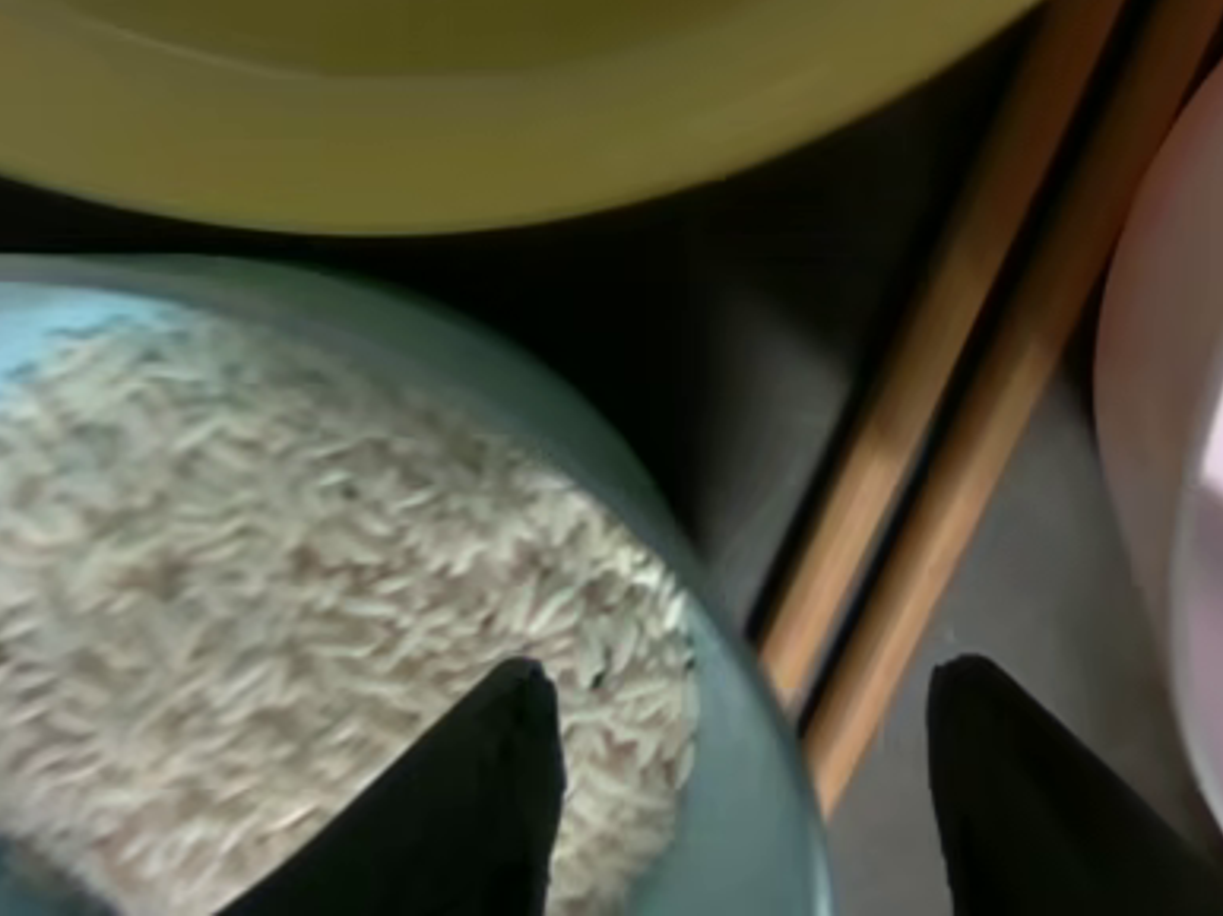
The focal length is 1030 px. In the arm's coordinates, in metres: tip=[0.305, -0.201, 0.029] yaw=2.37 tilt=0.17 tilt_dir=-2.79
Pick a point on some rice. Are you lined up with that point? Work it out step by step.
Rice: at (236, 553)
Going straight down, the gripper lands at: (705, 537)
Error right in the picture: about -0.057 m
Error up in the picture: about 0.000 m
Picture right, in the arm's axes = (cos(yaw), sin(yaw)) = (cos(2.37), sin(2.37)) = (-0.717, 0.697)
Picture up, in the arm's axes = (-sin(yaw), cos(yaw)) = (-0.697, -0.717)
Move = error right * picture right + error up * picture up = -0.057 * (-0.717, 0.697) + 0.000 * (-0.697, -0.717) = (0.041, -0.040) m
Goal = tip + move = (0.305, -0.201) + (0.041, -0.040) = (0.346, -0.241) m
Distance to move = sqrt(0.041^2 + (-0.040)^2) = 0.057 m
Lined up (within 0.02 m)? 0.057 >= 0.02, so no
